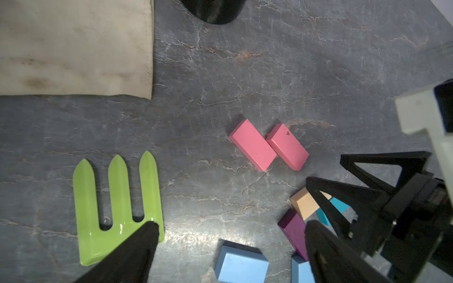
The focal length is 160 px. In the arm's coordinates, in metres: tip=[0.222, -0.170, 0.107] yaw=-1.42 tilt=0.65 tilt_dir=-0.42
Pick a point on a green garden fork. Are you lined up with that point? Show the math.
Green garden fork: pixel (117, 208)
Going straight down, the gripper lands at: (196, 191)
Gap right in the image ≈ -0.076 m
Gap up in the image ≈ -0.007 m
Image right, in the arm's axes = (cos(yaw), sin(yaw)) = (cos(-1.42), sin(-1.42)) = (0.150, -0.989)
Image up, in the arm's axes = (-sin(yaw), cos(yaw)) = (0.989, 0.150)
Move = gap right × image right + gap up × image up = -0.076 × (0.150, -0.989) + (-0.007) × (0.989, 0.150) = (-0.018, 0.074) m
New position = tip + move = (0.222, -0.170) + (-0.018, 0.074) = (0.204, -0.096) m
Distance to move = √((-0.018)² + 0.074²) = 0.076 m
Lined up (within 0.02 m)? 0.076 ≥ 0.02, so no
